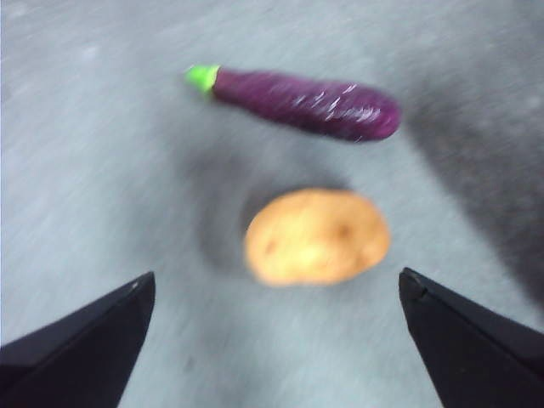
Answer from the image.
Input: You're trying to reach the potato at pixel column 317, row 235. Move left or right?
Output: Right.
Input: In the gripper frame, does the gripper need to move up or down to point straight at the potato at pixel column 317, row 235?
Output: Down.
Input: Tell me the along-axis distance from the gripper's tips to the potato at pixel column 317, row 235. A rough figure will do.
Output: Approximately 101 mm.
